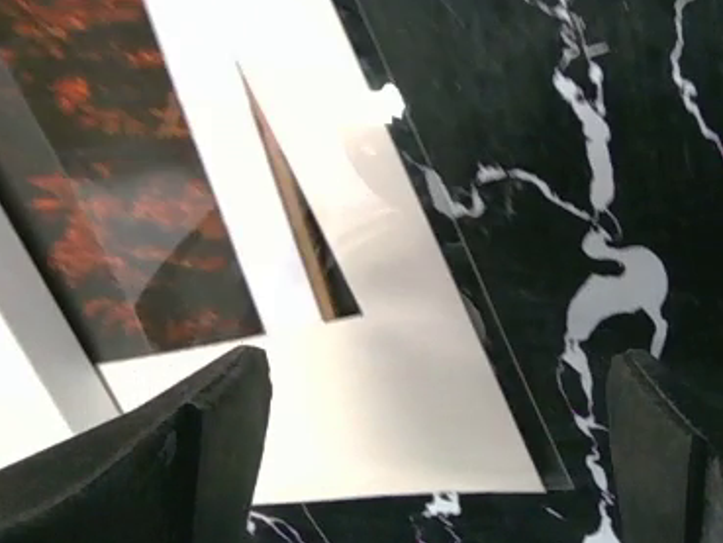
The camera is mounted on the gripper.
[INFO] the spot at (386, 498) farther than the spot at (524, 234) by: 2 inches.
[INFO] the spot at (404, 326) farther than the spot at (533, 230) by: 1 inch.
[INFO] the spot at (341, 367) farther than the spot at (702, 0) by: 3 inches.
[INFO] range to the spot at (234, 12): 6 inches.
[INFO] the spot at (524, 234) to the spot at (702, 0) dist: 2 inches.
